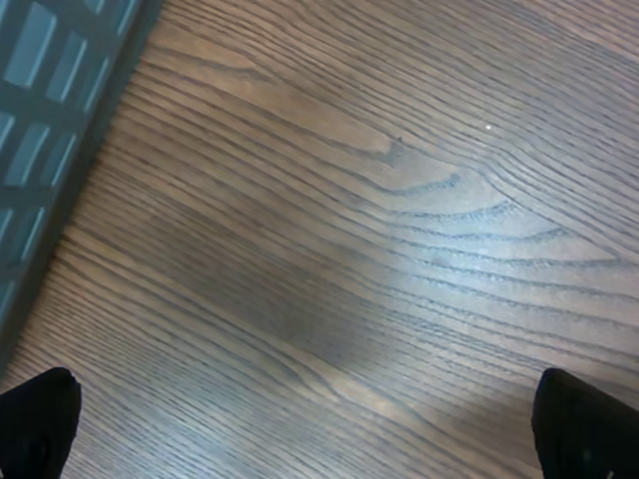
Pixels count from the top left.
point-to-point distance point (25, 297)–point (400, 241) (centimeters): 19.9
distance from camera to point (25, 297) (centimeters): 21.9
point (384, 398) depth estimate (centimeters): 23.7
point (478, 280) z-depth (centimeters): 23.3
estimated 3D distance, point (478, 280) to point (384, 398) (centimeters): 8.2
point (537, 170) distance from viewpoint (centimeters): 22.9
